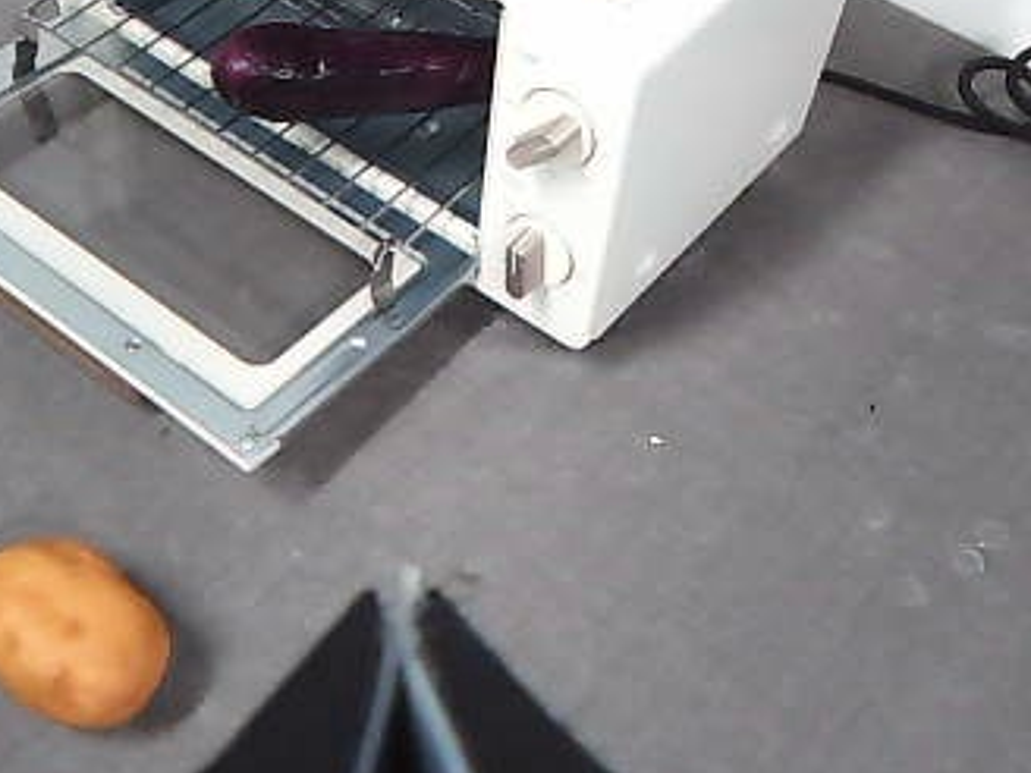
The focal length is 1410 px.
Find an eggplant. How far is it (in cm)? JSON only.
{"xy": [278, 70], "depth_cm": 64.4}
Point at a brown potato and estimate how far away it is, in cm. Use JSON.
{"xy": [48, 614], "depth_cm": 54.9}
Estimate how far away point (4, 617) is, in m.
0.551
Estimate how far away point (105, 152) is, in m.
0.782
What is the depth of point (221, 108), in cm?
75.4
